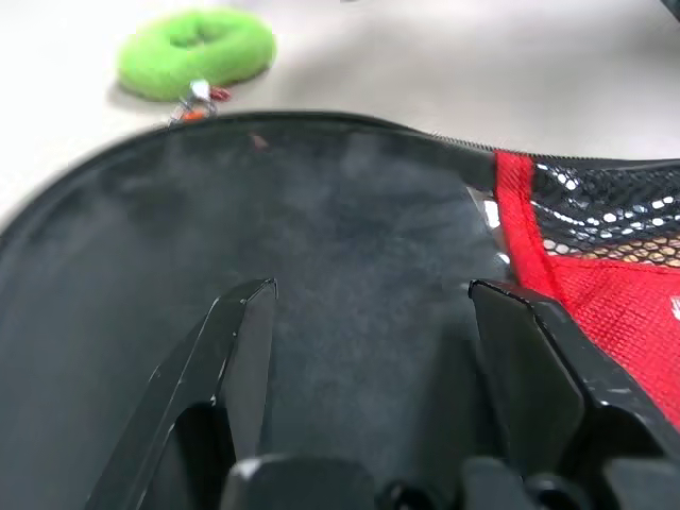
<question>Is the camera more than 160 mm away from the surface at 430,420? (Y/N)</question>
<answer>N.</answer>
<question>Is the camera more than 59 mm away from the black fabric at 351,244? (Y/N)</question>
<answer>Y.</answer>
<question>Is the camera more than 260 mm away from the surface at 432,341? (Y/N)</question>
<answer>N.</answer>
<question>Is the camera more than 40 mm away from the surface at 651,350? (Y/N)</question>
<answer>Y.</answer>
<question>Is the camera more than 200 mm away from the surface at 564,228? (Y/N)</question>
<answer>N.</answer>
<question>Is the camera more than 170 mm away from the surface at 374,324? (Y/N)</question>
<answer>N.</answer>
